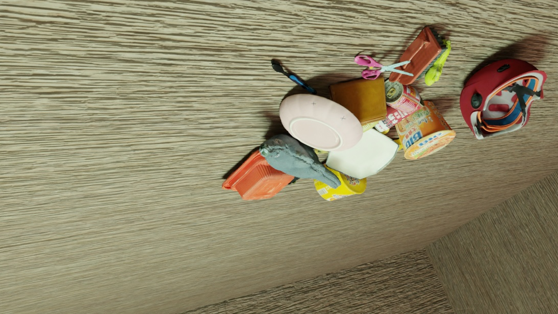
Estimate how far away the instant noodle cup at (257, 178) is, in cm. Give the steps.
Edge pixels: (223, 189), (259, 153)
Real size ≈ 13.7 cm
Size in the image = sqrt((259 - 223)^2 + (189 - 153)^2) = 51 px
Focal length ≈ 470 px
Distance = focal length * real size / size in the image = 470 * 13.7 / 51 = 126.3 cm
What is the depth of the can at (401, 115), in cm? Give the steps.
Edge pixels: (378, 130), (422, 98)
Real size ≈ 14.0 cm
Size in the image = sqrt((422 - 378)^2 + (130 - 98)^2) = 54 px
Distance = focal length * real size / size in the image = 470 * 14.0 / 54 = 121.9 cm
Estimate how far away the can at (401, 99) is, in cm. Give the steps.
Edge pixels: (385, 93), (422, 103)
Real size ≈ 9.3 cm
Size in the image = sqrt((422 - 385)^2 + (103 - 93)^2) = 38 px
Distance = focal length * real size / size in the image = 470 * 9.3 / 38 = 115.0 cm
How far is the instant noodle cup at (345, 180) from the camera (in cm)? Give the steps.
Edge pixels: (314, 179), (359, 194)
Real size ≈ 13.9 cm
Size in the image = sqrt((359 - 314)^2 + (194 - 179)^2) = 47 px
Distance = focal length * real size / size in the image = 470 * 13.9 / 47 = 139.0 cm
